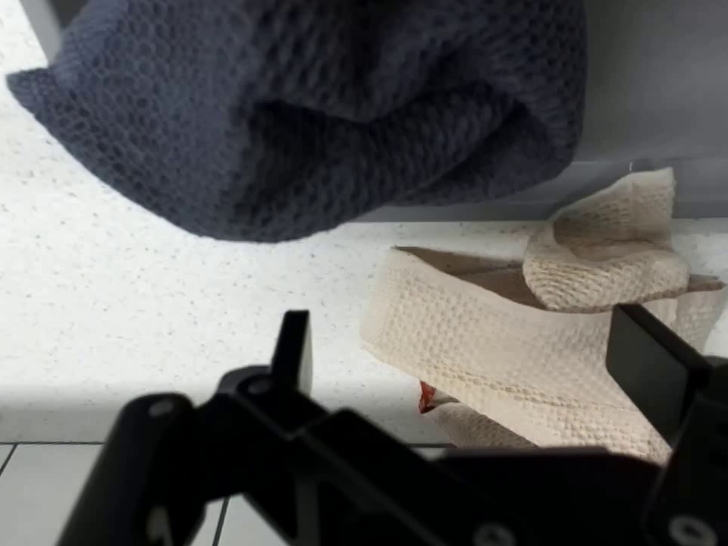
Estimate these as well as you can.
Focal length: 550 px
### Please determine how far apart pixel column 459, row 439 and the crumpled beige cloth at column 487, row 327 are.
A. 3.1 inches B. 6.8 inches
B

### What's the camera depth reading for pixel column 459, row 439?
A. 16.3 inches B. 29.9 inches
A

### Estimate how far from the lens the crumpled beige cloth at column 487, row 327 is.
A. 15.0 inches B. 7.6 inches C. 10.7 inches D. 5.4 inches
C

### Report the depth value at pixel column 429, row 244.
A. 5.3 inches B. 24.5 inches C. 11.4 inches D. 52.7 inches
C

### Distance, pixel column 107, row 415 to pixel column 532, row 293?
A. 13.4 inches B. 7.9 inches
A

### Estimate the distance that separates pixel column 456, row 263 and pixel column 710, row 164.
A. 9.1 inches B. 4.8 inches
B

